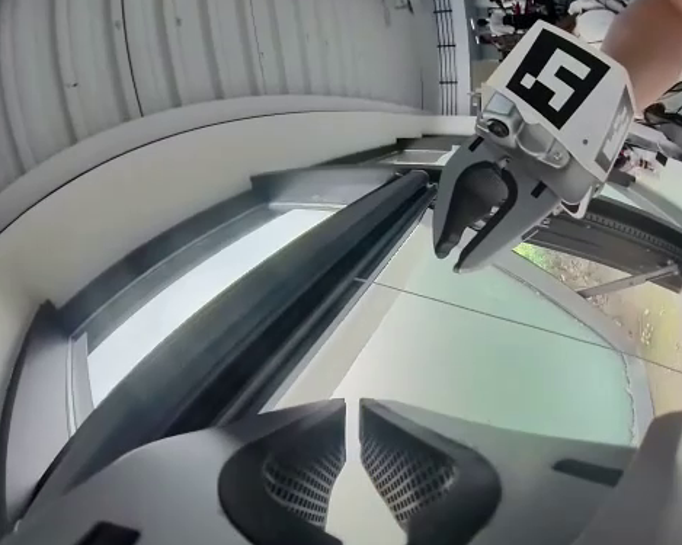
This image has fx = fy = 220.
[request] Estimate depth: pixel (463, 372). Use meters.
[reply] 0.279
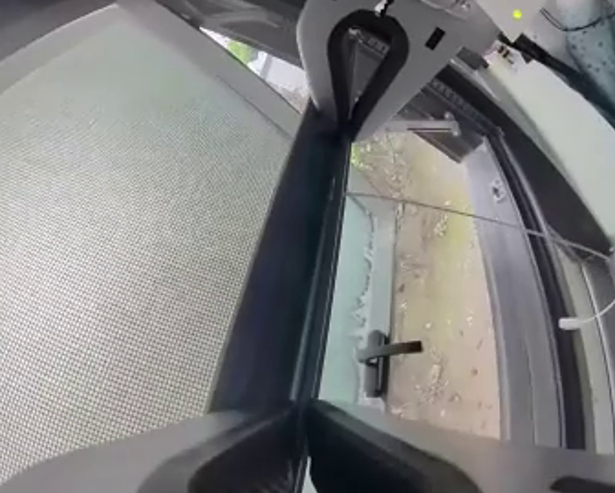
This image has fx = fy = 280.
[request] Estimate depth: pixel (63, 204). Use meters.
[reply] 0.244
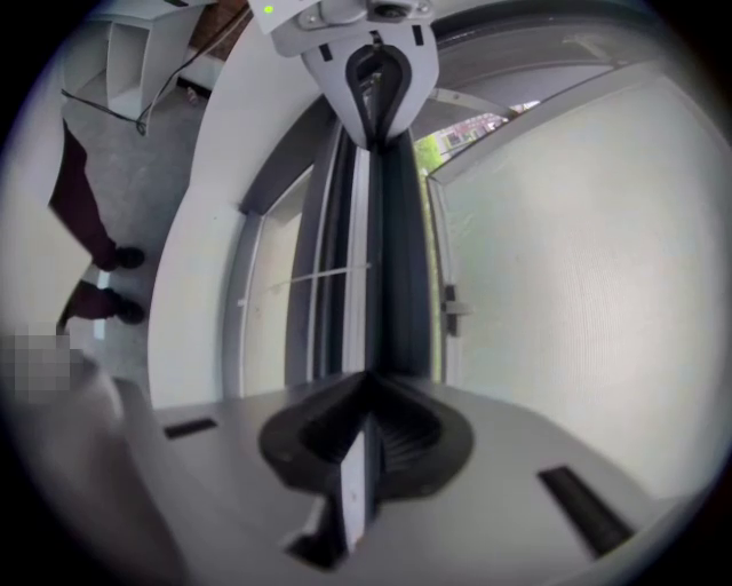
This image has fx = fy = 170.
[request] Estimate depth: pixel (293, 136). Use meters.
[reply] 0.364
